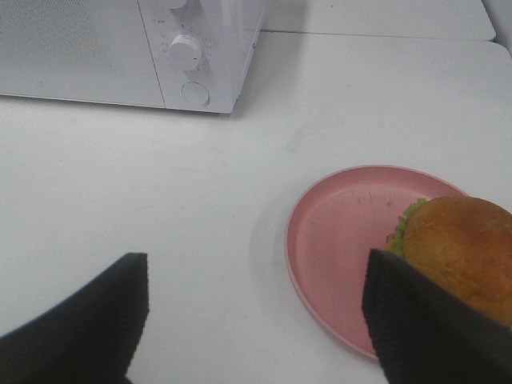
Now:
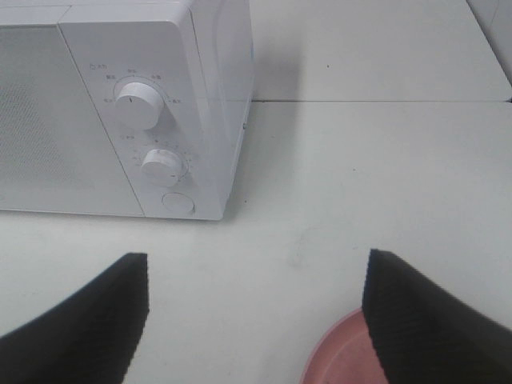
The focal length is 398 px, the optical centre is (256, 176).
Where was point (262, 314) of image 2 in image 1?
[262, 180]
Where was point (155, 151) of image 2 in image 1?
[181, 36]
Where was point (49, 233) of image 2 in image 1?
[81, 119]
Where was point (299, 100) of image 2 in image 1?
[304, 32]
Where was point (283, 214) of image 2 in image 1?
[284, 114]
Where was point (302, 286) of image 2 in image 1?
[297, 164]
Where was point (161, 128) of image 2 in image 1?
[188, 12]
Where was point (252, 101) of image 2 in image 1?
[261, 29]
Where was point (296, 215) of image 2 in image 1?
[295, 116]
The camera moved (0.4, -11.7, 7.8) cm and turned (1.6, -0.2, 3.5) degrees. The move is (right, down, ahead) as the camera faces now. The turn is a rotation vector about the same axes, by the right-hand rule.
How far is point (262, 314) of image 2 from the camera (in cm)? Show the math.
Match in image 1: (262, 180)
Lens distortion: small
Corrected for the turn = (262, 180) rotated by (-1.6, 0.2, -3.5) degrees = (264, 191)
Parallax in y = 191 - 314 = -123 px
Pixels from centre = 191 - 176 = 15 px
Depth = (focal length · move down - pixels from centre · move ahead) / parallax = (398 · (-11.7) - 15 · 7.8) / (-123) = (-4656.6 - 117) / (-123) = -4773.6 / (-123) = 38.8 cm
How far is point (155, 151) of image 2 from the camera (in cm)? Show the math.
Match in image 1: (181, 36)
Lens distortion: small
Corrected for the turn = (181, 36) rotated by (-1.6, 0.2, -3.5) degrees = (175, 53)
Parallax in y = 53 - 151 = -98 px
Pixels from centre = 53 - 176 = -123 px
Depth = (focal length · move down - pixels from centre · move ahead) / parallax = (398 · (-11.7) - (-123) · 7.8) / (-98) = (-4656.6 - (-959.4)) / (-98) = -3697.2 / (-98) = 37.7 cm
